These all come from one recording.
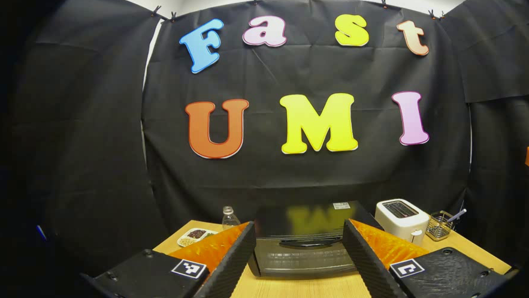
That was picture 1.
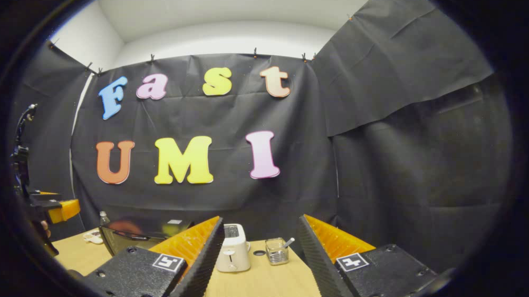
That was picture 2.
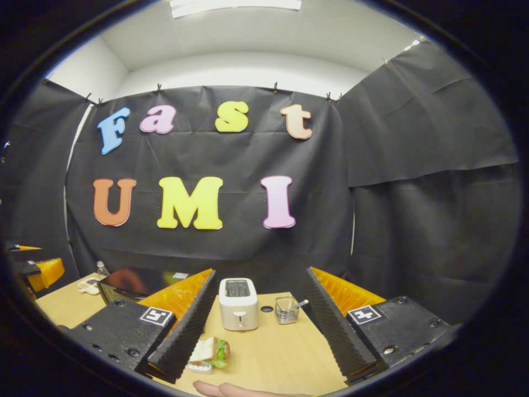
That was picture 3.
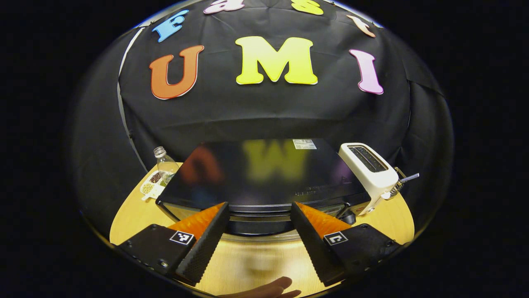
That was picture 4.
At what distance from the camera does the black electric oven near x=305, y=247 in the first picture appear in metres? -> 0.346 metres
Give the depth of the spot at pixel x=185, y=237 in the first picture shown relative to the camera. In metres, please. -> 0.616 metres
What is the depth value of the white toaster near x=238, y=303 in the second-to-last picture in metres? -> 0.449 metres
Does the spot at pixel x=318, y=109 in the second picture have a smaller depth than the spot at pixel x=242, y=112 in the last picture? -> No
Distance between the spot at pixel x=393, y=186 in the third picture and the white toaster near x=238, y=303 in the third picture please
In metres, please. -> 0.822 metres
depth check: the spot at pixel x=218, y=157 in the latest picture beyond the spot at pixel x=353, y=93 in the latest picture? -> No
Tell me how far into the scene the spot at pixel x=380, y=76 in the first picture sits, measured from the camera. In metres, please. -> 0.706 metres
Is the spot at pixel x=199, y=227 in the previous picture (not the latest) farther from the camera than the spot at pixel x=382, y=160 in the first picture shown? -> Yes
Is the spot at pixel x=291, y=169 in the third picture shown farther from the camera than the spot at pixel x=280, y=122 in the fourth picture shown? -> Yes
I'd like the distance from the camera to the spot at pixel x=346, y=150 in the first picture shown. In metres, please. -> 0.757 metres
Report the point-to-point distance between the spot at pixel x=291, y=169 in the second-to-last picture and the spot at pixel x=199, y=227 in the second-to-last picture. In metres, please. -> 0.624 metres
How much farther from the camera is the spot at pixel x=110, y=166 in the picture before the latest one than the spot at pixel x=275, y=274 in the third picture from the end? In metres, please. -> 0.328 metres
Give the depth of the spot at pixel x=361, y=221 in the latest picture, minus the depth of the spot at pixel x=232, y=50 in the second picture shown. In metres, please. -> -0.925 metres
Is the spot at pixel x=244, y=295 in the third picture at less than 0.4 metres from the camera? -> No
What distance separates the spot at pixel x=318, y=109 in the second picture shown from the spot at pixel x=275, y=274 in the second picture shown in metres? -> 1.078 metres
